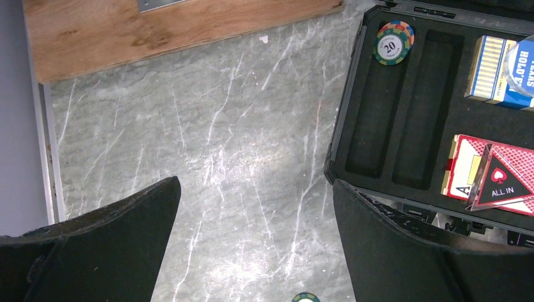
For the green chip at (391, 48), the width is 38 mm.
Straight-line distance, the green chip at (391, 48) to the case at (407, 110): 73 mm.
